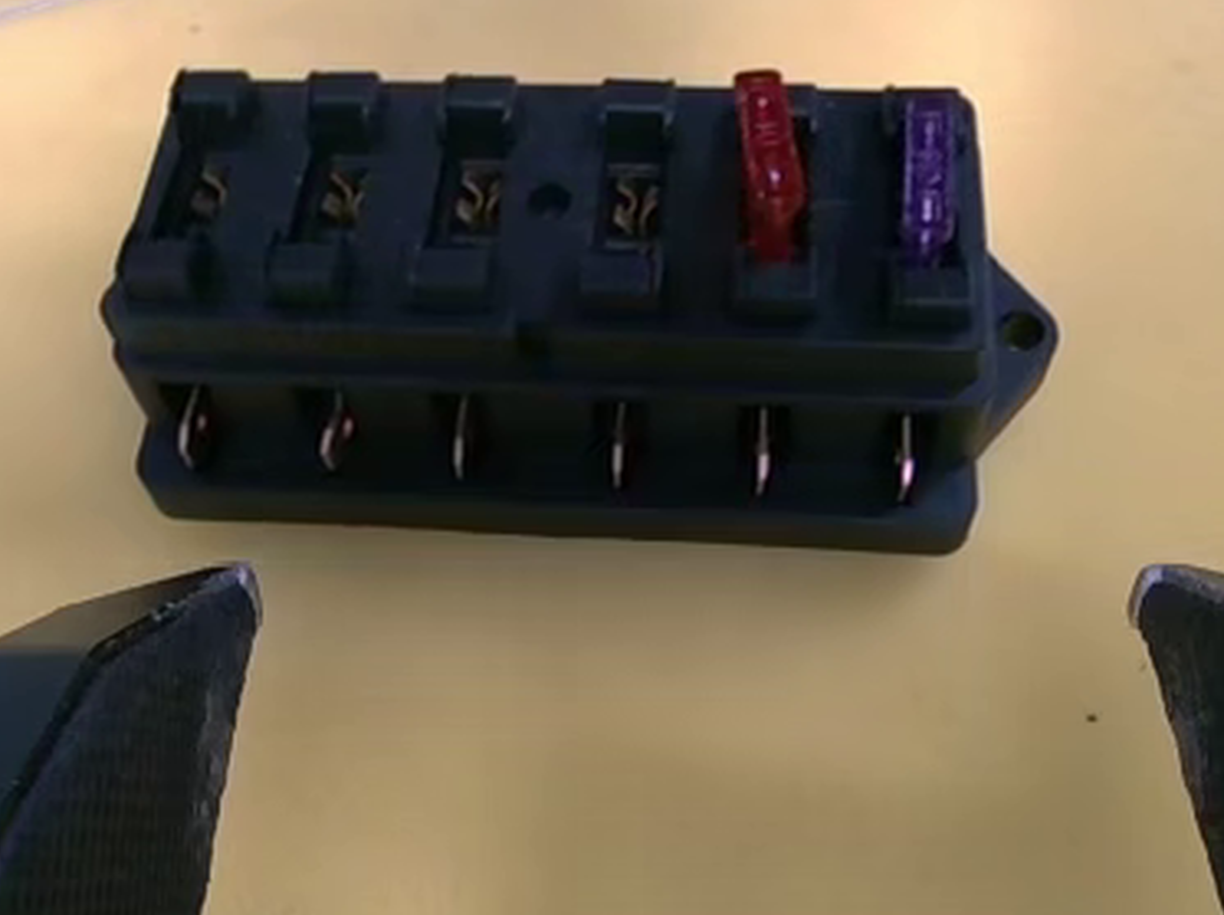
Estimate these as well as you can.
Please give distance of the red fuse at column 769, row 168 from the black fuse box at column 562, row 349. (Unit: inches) I'd say 1.0 in.
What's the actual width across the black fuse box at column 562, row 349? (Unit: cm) Somewhere near 4.8 cm.
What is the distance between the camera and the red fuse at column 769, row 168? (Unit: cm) Close to 12.5 cm.
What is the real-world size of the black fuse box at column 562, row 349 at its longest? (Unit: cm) It comes to about 9.8 cm.
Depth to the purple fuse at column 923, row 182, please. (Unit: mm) Looks like 124 mm.
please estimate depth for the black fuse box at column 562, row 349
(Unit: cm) It's roughly 12.5 cm from the lens.
